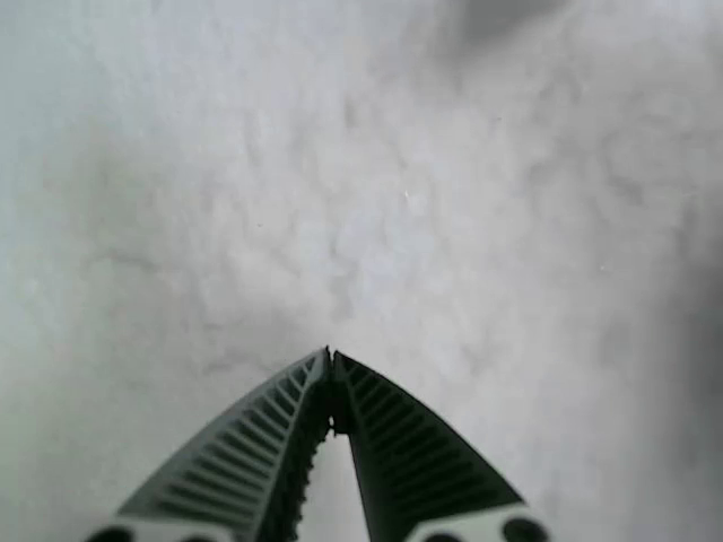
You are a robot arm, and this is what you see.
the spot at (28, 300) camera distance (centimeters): 18.1
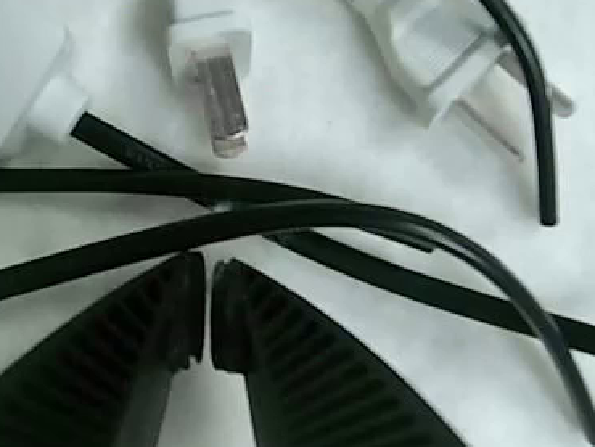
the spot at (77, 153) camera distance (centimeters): 13.2
